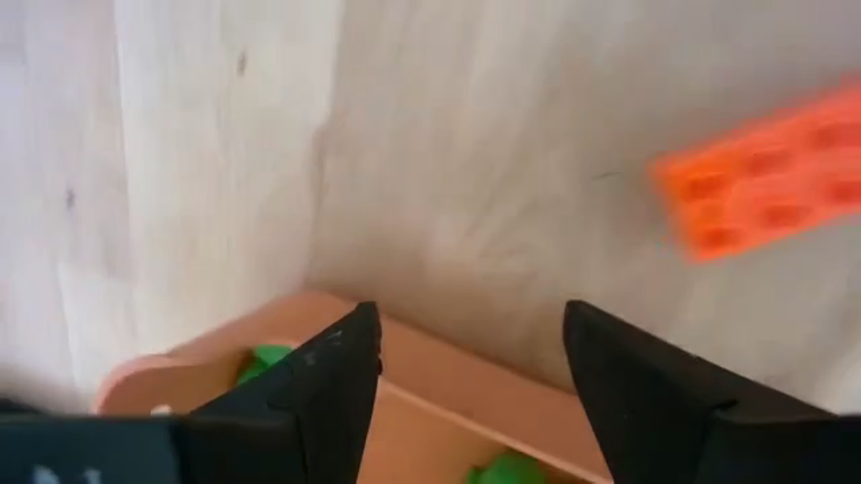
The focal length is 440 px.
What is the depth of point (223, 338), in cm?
13.5
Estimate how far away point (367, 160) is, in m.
0.164
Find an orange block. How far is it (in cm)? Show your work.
Location: (760, 188)
Opposite edges: (754, 124), (796, 231)
Size in the image = √((796 − 754)² + (231 − 124)²) = 115 px
True size ≈ 3.2 cm
Distance = focal length × true size / size in the image = 440 × 3.2 / 115 = 12.2 cm
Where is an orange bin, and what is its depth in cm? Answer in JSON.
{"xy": [445, 378], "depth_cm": 15.2}
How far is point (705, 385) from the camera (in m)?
0.062
